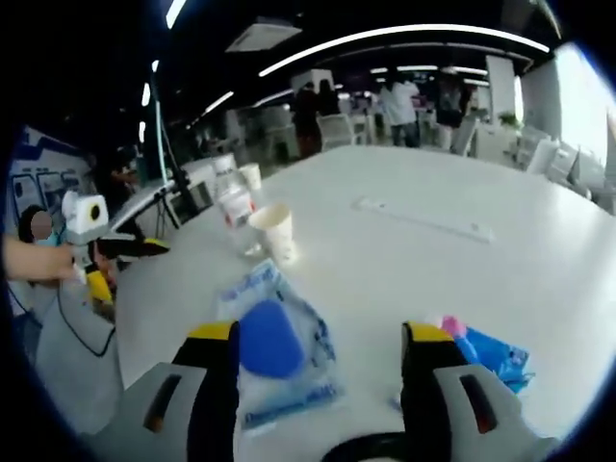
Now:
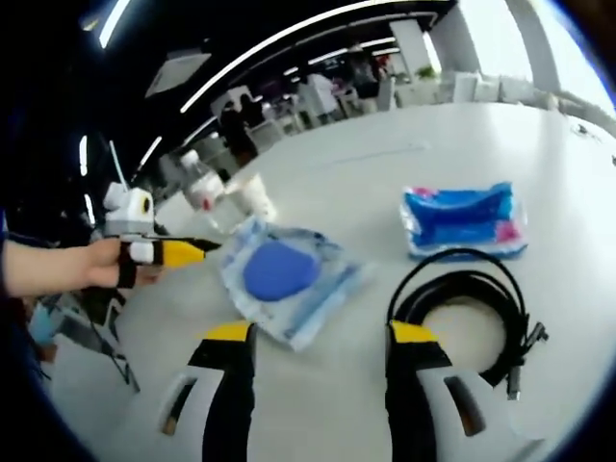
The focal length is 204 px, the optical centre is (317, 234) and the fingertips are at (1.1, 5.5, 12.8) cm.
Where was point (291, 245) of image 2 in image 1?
[291, 320]
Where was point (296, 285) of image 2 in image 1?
[278, 370]
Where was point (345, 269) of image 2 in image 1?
[324, 386]
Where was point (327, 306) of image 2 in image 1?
[287, 419]
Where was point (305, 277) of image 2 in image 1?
[288, 368]
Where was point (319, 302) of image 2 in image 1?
[284, 408]
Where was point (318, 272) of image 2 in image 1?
[301, 371]
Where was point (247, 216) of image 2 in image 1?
[265, 255]
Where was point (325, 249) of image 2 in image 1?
[319, 350]
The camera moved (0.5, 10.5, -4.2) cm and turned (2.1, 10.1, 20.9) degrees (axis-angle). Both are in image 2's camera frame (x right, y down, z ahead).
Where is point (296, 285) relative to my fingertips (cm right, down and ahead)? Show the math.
Same point in image 1: (278, 370)
Lens distortion: too large to triangulate
Depth: about 19.6 cm
Right of the camera = (x - centre x) * depth / focal length = (296 - 317) * 19.6 / 204 = -2.0 cm
Down from the camera = (y - centre y) * depth / focal length = (285 - 234) * 19.6 / 204 = 4.9 cm
From the fingertips = (right, down, depth) - fingertips = (-2.0, 4.9, 19.6) - (1.1, 5.5, 12.8) = (-3.1, -0.6, 6.8) cm
Between the fingers? no
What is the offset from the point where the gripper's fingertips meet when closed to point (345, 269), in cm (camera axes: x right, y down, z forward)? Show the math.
Same point in image 1: (324, 386)
Lens distortion: too large to triangulate
Depth: about 18.7 cm
Right of the camera = (x - centre x) * depth / focal length = (345 - 317) * 18.7 / 204 = 2.6 cm
Down from the camera = (y - centre y) * depth / focal length = (269 - 234) * 18.7 / 204 = 3.2 cm
From the fingertips = (right, down, depth) - fingertips = (2.6, 3.2, 18.7) - (1.1, 5.5, 12.8) = (1.5, -2.3, 5.9) cm
Between the fingers? no
